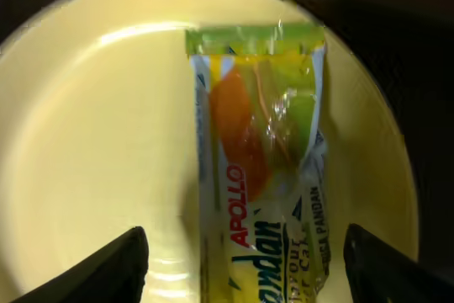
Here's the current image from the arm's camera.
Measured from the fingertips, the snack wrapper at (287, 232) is 0.9 inches away.
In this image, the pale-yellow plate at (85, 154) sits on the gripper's left.
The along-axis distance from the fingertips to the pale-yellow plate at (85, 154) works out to 1.6 inches.
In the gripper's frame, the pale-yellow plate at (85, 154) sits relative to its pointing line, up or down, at 0.7 inches up.
